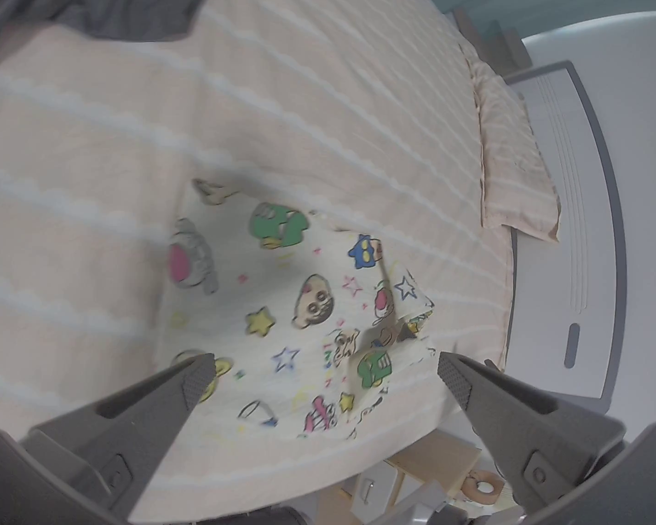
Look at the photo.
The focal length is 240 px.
Can you tell how far the spot at pixel 512,215 is from the camera?
(a) 35.0in (b) 24.3in (c) 16.9in
b
What depth would a depth sensor at the camera report for the spot at pixel 146,354?
(a) 6.1in (b) 3.3in
a
At what distance from the camera does the spot at pixel 229,373 appear?
(a) 6.3in (b) 1.5in (c) 3.1in
a
